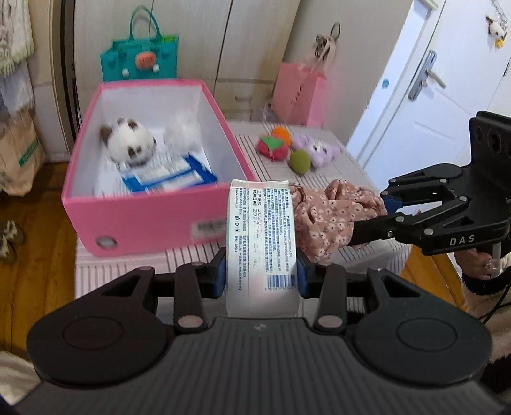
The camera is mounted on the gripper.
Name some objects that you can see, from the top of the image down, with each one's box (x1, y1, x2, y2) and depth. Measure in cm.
1. teal handbag: [100, 6, 179, 82], 66.9 cm
2. pink gift bag: [271, 37, 335, 128], 94.6 cm
3. pink storage box: [62, 79, 256, 257], 21.2 cm
4. panda plush toy: [100, 118, 156, 167], 31.7 cm
5. orange plush ball: [271, 126, 292, 147], 50.1 cm
6. purple plush toy: [292, 135, 341, 169], 48.4 cm
7. red strawberry plush: [256, 136, 289, 161], 45.7 cm
8. green plush ball: [289, 149, 311, 175], 45.2 cm
9. blue and white packet: [121, 155, 218, 193], 35.7 cm

